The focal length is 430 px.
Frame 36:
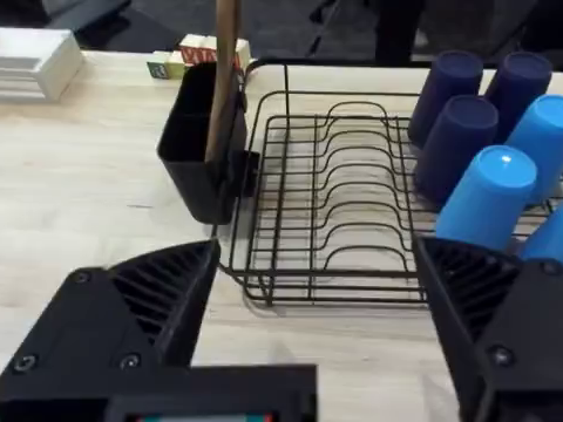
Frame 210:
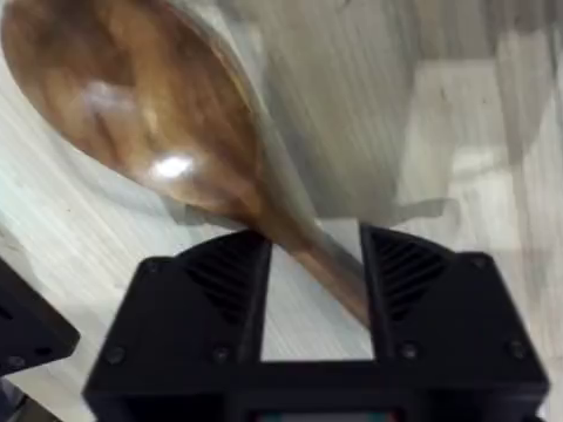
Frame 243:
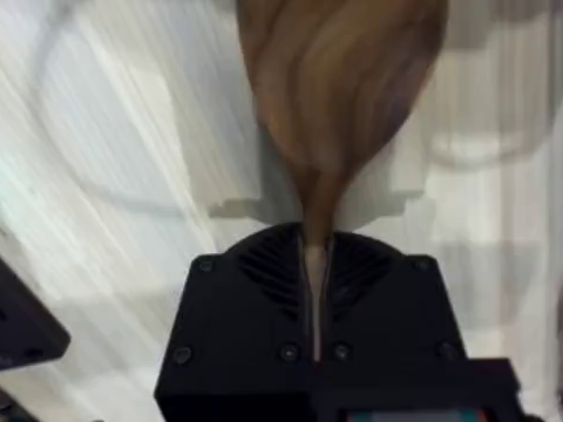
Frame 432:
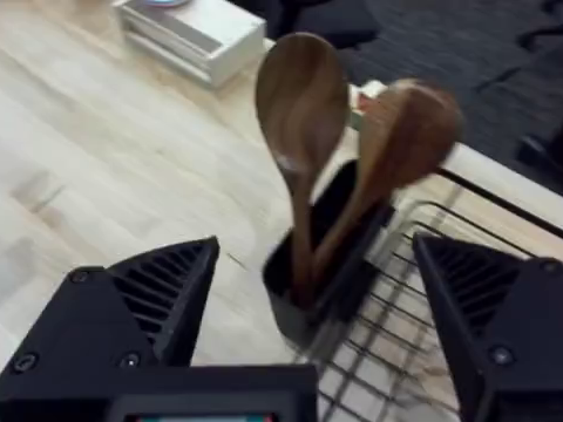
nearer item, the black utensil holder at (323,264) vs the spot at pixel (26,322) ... The black utensil holder at (323,264).
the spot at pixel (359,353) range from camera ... 0.414 meters.
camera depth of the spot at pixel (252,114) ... 0.581 meters.
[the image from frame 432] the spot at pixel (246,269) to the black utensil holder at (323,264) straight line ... 0.126 meters.
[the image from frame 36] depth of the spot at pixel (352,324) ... 0.414 meters.
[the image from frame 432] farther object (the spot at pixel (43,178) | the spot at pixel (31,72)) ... The spot at pixel (31,72).
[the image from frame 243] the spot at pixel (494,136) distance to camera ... 0.175 meters.
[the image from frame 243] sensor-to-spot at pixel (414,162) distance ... 0.184 meters.
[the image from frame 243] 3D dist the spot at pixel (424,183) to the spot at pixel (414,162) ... 0.013 meters.
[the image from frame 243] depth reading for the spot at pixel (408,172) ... 0.187 meters.
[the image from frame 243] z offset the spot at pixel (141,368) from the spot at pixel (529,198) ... 0.081 meters.
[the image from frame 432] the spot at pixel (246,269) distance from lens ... 0.462 meters.
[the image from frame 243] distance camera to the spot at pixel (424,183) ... 0.190 meters.
